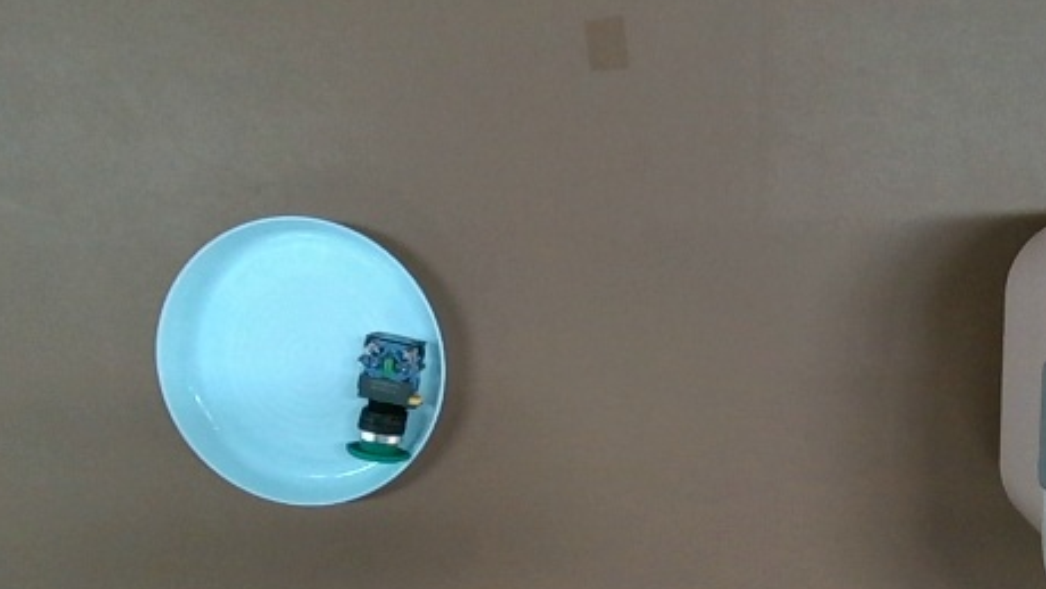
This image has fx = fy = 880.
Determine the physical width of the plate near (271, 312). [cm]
Approx. 18.3 cm
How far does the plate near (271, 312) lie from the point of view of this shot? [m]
Approx. 0.562 m
